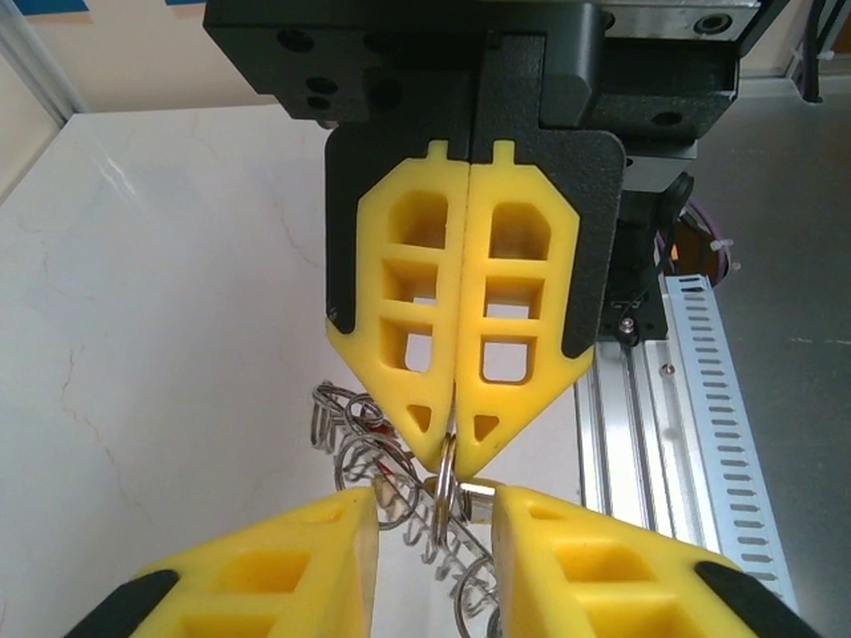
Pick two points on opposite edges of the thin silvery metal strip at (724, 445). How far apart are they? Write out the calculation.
Physical span ≈ 4.1 cm
Endpoints: (701, 451), (752, 438)
Apparent span = sqrt((752 - 701)^2 + (451 - 438)^2) = 53 px
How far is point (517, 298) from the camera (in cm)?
10.3
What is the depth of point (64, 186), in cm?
67.8
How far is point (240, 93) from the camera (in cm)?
75.9
